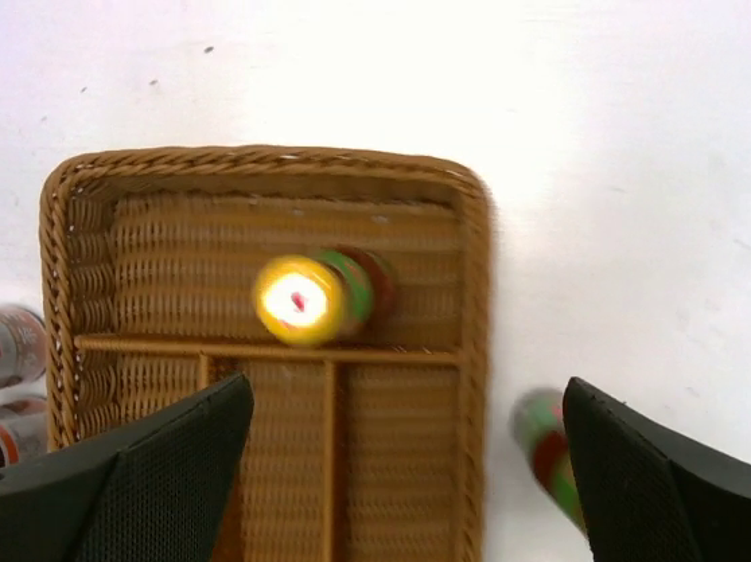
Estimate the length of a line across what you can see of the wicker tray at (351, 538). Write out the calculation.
Real size ≈ 29.2 cm
Edges: (49, 395), (483, 395)
Size in pixels = 483 − 49 = 434 px
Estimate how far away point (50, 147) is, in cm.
39.5
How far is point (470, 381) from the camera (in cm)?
34.6
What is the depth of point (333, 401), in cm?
35.2
